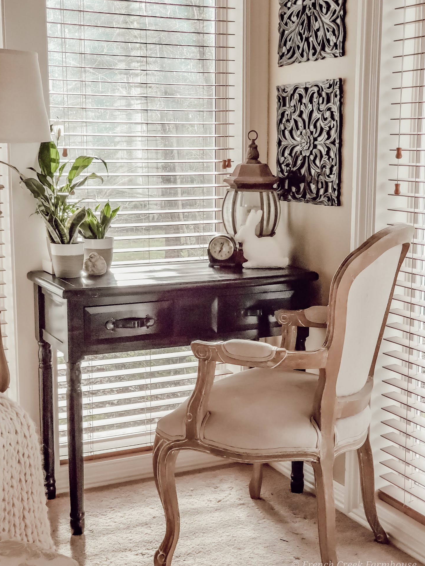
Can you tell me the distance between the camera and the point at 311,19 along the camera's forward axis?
2398 millimetres

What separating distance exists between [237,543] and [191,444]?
0.52 meters

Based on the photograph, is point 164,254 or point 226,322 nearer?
point 226,322

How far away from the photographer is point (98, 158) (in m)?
2.35

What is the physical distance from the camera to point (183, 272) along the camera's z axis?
2413 millimetres

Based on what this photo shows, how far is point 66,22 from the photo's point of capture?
8.09 feet

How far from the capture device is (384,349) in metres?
2.26

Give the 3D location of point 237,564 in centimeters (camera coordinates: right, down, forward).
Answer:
(8, 89, 209)

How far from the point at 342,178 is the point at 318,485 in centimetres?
106

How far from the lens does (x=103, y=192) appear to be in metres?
2.63

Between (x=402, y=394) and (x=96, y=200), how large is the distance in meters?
1.37

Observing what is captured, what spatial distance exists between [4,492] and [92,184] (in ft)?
4.63

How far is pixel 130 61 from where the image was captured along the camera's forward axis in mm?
2604

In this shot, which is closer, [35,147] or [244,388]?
[244,388]

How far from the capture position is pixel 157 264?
2645mm

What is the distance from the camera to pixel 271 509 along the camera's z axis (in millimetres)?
2438

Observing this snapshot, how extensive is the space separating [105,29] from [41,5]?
0.28 m

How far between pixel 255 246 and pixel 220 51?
2.97 feet

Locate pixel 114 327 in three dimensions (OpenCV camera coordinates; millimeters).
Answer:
(-320, 145, 2157)

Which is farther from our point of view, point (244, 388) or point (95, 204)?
point (95, 204)

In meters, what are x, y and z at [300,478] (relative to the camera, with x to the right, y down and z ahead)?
(0.34, 0.76, 2.58)
